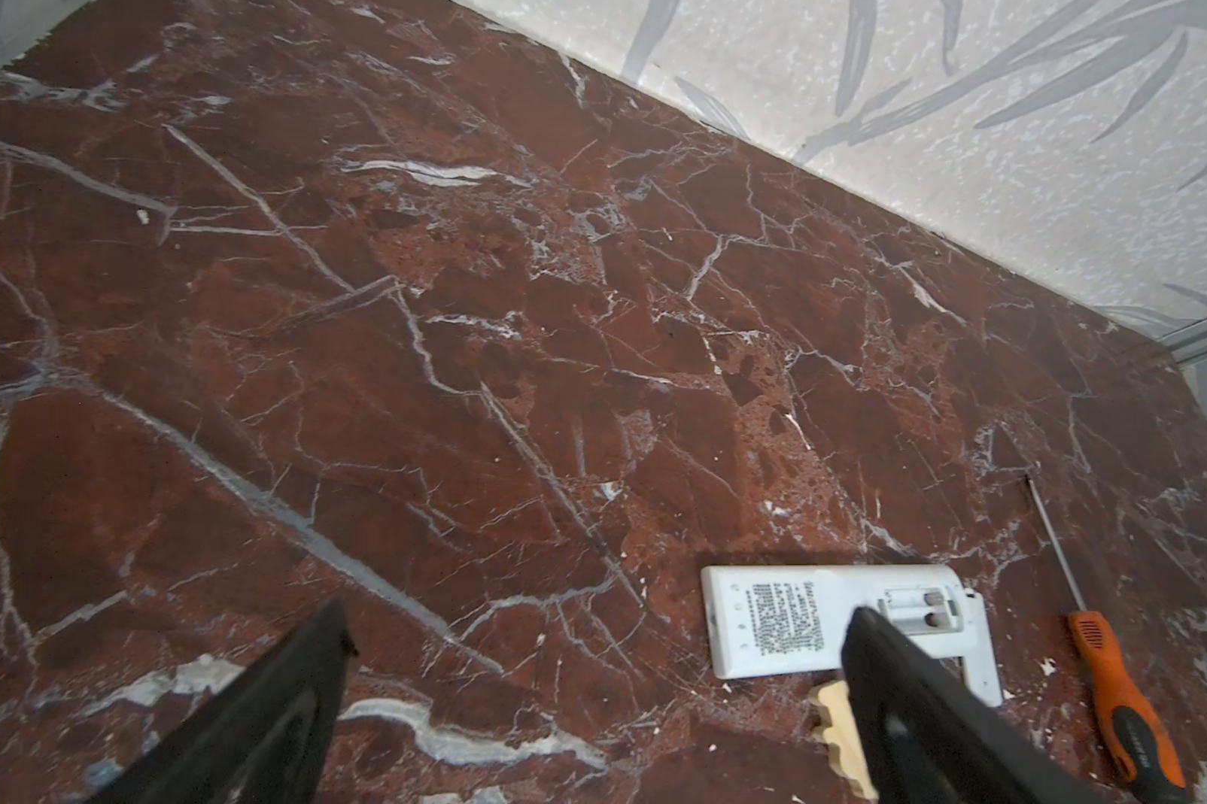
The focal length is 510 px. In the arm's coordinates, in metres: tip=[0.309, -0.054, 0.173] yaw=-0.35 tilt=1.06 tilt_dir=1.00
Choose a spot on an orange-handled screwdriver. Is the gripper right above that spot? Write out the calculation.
Orange-handled screwdriver: pixel (1135, 736)
Where the gripper would land: (454, 669)
Error right in the picture: about 0.419 m
Error up in the picture: about -0.036 m
Picture right, in the arm's axes = (cos(yaw), sin(yaw)) = (cos(-0.35), sin(-0.35)) = (0.939, -0.343)
Picture up, in the arm's axes = (-sin(yaw), cos(yaw)) = (0.343, 0.939)
Move = error right * picture right + error up * picture up = 0.419 * (0.939, -0.343) + (-0.036) * (0.343, 0.939) = (0.381, -0.178) m
Goal = tip + move = (0.309, -0.054) + (0.381, -0.178) = (0.690, -0.232) m
Length of the move = sqrt(0.381^2 + (-0.178)^2) = 0.421 m
Lined up (within 0.02 m)? 0.421 >= 0.02, so no
